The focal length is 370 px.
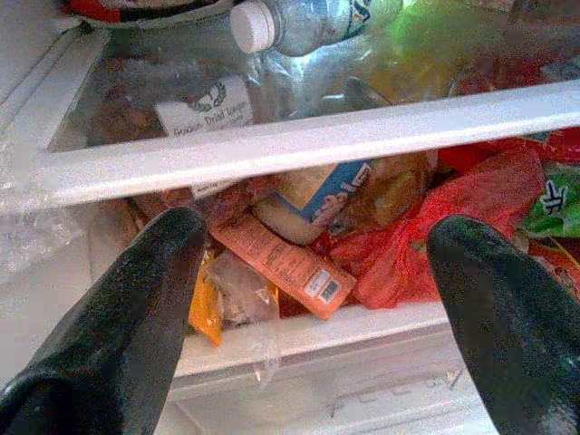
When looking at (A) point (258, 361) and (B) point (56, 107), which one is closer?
(B) point (56, 107)

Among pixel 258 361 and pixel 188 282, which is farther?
pixel 258 361

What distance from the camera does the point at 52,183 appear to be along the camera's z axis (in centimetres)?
15.3

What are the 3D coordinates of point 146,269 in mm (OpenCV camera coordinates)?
(-28, 10, 69)

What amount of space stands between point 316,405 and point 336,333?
0.21 m

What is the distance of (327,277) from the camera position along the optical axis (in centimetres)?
31.3

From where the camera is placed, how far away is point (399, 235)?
311mm

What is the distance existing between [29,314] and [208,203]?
0.440ft

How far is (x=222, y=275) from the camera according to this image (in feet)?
1.02

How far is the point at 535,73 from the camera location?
0.31 m

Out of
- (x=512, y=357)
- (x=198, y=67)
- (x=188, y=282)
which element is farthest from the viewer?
(x=198, y=67)

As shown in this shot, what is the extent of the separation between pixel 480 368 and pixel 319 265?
238mm

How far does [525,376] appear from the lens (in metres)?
0.06

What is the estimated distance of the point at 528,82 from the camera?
0.30m

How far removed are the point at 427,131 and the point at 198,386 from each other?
0.28 m

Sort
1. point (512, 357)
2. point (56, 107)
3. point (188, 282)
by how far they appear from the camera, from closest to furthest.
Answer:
point (512, 357), point (188, 282), point (56, 107)

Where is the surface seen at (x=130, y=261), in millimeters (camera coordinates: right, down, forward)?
(-31, 9, 70)

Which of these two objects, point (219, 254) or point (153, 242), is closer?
point (153, 242)

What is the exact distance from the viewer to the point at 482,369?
7.8 cm

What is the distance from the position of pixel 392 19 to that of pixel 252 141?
24.0cm

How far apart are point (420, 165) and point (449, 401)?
39.6cm

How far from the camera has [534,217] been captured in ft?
0.94

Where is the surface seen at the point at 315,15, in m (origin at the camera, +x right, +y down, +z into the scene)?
(0.016, -0.150, 0.277)
